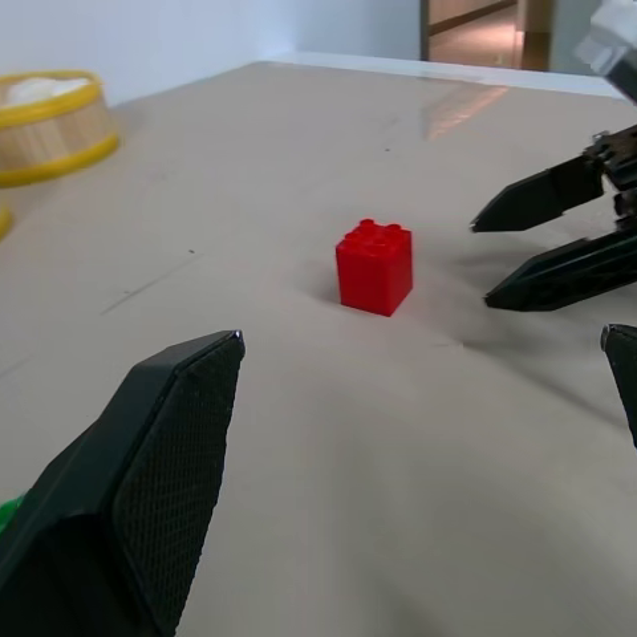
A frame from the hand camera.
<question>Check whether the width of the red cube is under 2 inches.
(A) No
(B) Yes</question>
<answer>(B)</answer>
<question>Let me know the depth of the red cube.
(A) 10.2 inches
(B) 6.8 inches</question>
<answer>(A)</answer>
